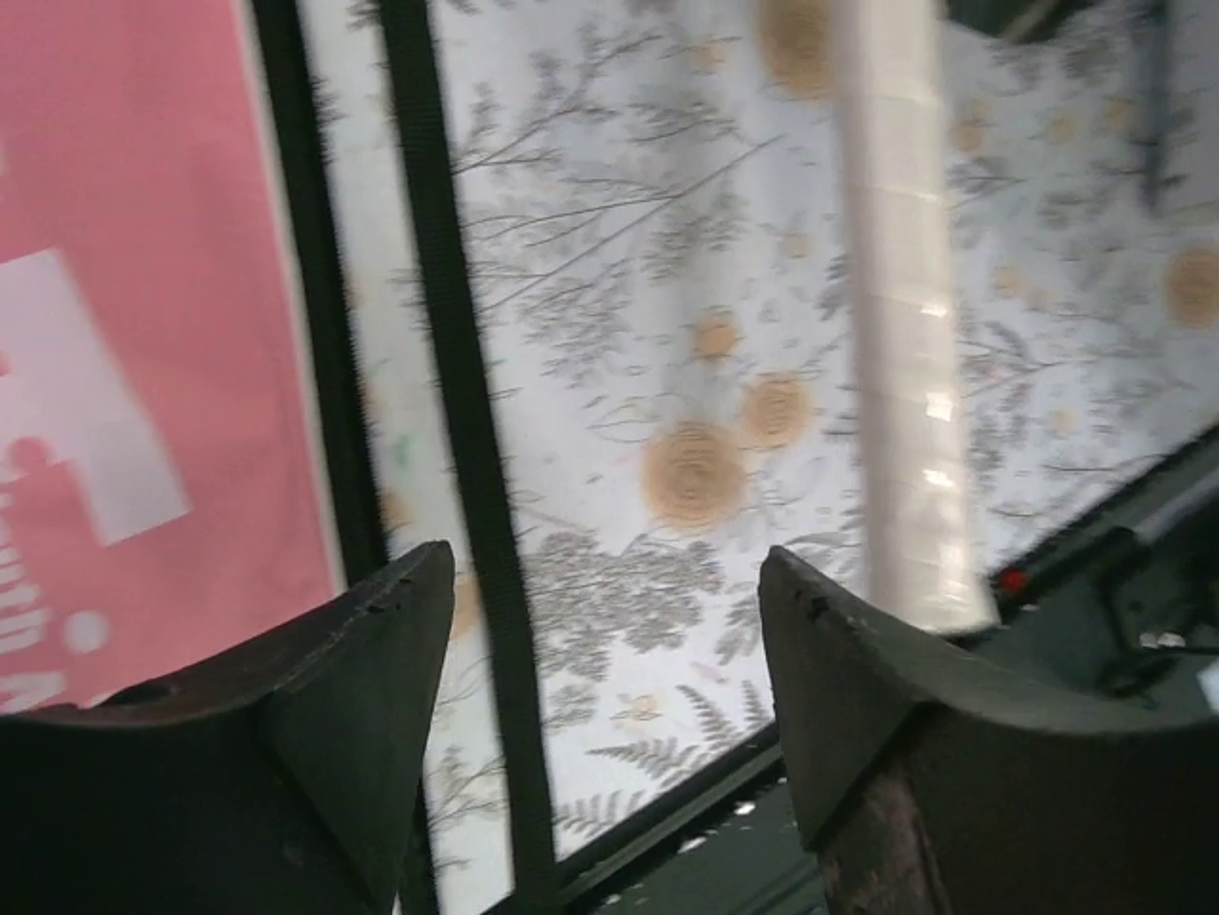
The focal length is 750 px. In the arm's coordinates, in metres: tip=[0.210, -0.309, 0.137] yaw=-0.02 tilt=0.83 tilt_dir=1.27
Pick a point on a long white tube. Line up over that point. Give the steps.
Long white tube: at (924, 580)
Going straight down, the gripper lands at: (506, 491)
Offset right in the picture ≈ 0.080 m
Offset up in the picture ≈ -0.009 m
Picture right, in the arm's axes = (cos(yaw), sin(yaw)) = (cos(-0.02), sin(-0.02)) = (1.000, -0.020)
Picture up, in the arm's axes = (-sin(yaw), cos(yaw)) = (0.020, 1.000)
Move = offset right × picture right + offset up × picture up = 0.080 × (1.000, -0.020) + (-0.009) × (0.020, 1.000) = (0.080, -0.011) m
Target = tip + move = (0.210, -0.309) + (0.080, -0.011) = (0.290, -0.320) m
Length of the move = √(0.080² + (-0.011)²) = 0.081 m
Lined up before the move (within 0.02 m)? 0.081 ≥ 0.02, so no
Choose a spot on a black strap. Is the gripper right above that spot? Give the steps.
Black strap: at (501, 628)
Going straight down, the gripper lands at: (506, 491)
Offset right in the picture ≈ -0.001 m
Offset up in the picture ≈ -0.051 m
Picture right, in the arm's axes = (cos(yaw), sin(yaw)) = (cos(-0.02), sin(-0.02)) = (1.000, -0.020)
Picture up, in the arm's axes = (-sin(yaw), cos(yaw)) = (0.020, 1.000)
Move = offset right × picture right + offset up × picture up = -0.001 × (1.000, -0.020) + (-0.051) × (0.020, 1.000) = (-0.002, -0.051) m
Target = tip + move = (0.210, -0.309) + (-0.002, -0.051) = (0.208, -0.360) m
Length of the move = √((-0.002)² + (-0.051)²) = 0.051 m
Lined up (within 0.02 m)? 0.051 ≥ 0.02, so no
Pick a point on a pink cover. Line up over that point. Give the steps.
Pink cover: at (166, 523)
Going straight down, the gripper lands at: (506, 491)
Offset right in the picture ≈ -0.106 m
Offset up in the picture ≈ -0.006 m
Picture right, in the arm's axes = (cos(yaw), sin(yaw)) = (cos(-0.02), sin(-0.02)) = (1.000, -0.020)
Picture up, in the arm's axes = (-sin(yaw), cos(yaw)) = (0.020, 1.000)
Move = offset right × picture right + offset up × picture up = -0.106 × (1.000, -0.020) + (-0.006) × (0.020, 1.000) = (-0.106, -0.004) m
Target = tip + move = (0.210, -0.309) + (-0.106, -0.004) = (0.104, -0.313) m
Length of the move = √((-0.106)² + (-0.004)²) = 0.106 m
Lined up before the move (within 0.02 m)? 0.106 ≥ 0.02, so no
